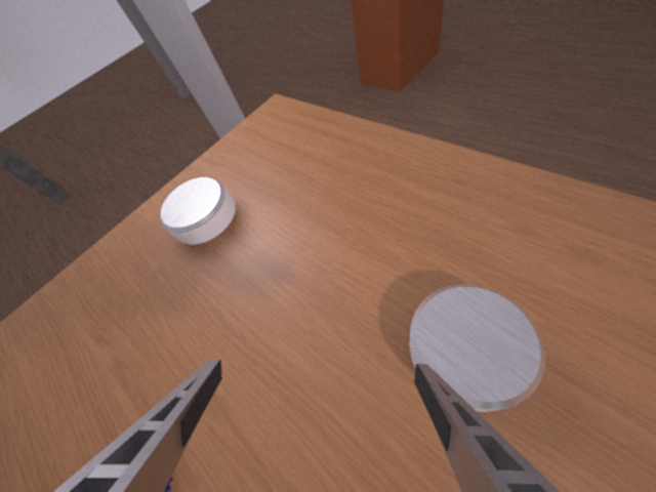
Q: How far away does the can located at 479,345 sit from the point where this was shot?
A: ~7.6 inches.
Q: In this picture, how far from the camera is the surface at 37,427?
A: ~10.6 inches.
Q: Can you tell how much farther the camera is from the surface at 375,191 than from the surface at 406,403?
A: ~4.6 inches.
Q: What's the camera-distance offset of the surface at 63,260 beyond the surface at 391,343?
A: ~55.1 inches.
Q: is the camera less than 5 inches away from the surface at 626,199
Reply YES or NO.
A: NO.
Q: Can you measure the surface at 37,427 to the can located at 479,345?
A: ~15.7 inches.
Q: Need depth of the surface at 610,144 from the camera.
A: ~49.1 inches.
Q: Report the point-to-point distance between the surface at 406,403 and the surface at 375,191.
A: ~8.6 inches.
